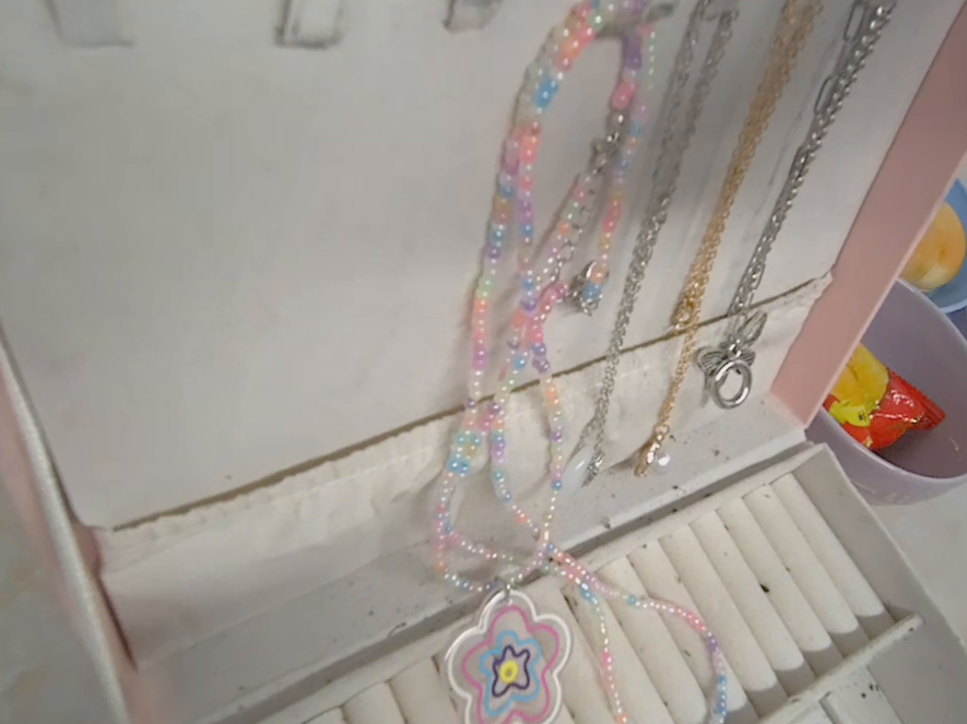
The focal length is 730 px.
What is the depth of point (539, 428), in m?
0.192
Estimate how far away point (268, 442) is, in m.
0.147
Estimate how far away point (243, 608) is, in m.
0.173
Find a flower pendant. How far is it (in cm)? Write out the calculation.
Position in the image: (505, 659)
Endpoints: (450, 684), (570, 643)
Span in the image = sqrt((570 - 450)^2 + (684 - 643)^2) = 127 px
True span ≈ 3.5 cm
Depth = focal length * true span / span in the image = 730 * 3.5 / 127 = 20.1 cm
